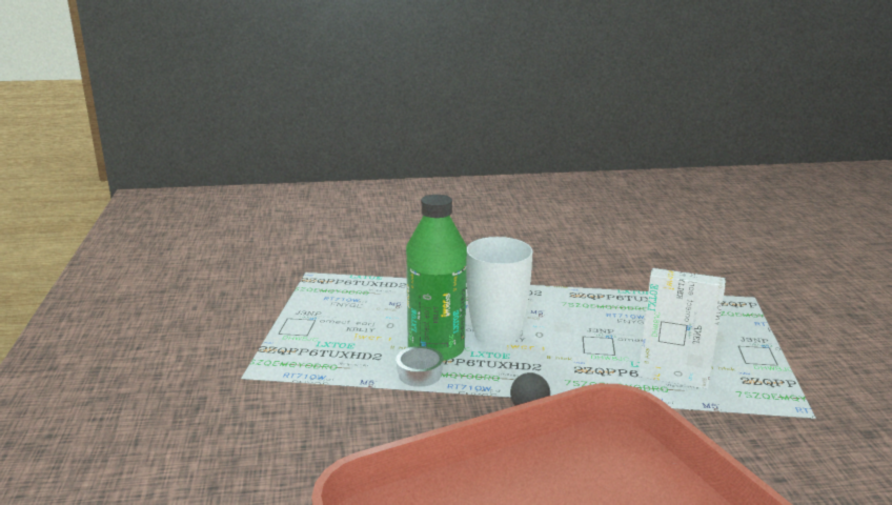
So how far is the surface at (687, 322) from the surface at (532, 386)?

16.1 centimetres

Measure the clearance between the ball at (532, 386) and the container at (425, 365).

7.5 centimetres

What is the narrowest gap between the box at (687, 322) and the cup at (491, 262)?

12.0 centimetres

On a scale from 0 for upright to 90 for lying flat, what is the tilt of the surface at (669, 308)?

0 deg

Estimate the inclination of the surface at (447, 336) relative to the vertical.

0 deg

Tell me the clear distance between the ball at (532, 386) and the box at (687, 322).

10.6 centimetres

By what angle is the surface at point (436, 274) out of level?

89 deg

